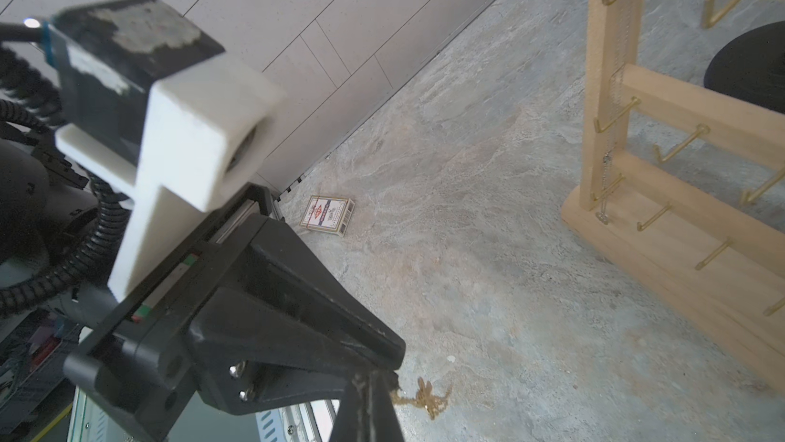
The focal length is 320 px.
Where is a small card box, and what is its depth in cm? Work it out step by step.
Position in the image: (327, 215)
Edges: (323, 232), (330, 196)
Apparent span = √((330 - 323)² + (232 - 196)²) = 37 px
Physical span ≈ 6.1 cm
Distance = focal length × physical span / apparent span = 320 × 6.1 / 37 = 52.8 cm
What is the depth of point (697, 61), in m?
0.38
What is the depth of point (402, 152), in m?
0.56
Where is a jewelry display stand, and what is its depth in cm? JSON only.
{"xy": [712, 123], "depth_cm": 18.4}
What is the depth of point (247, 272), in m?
0.14
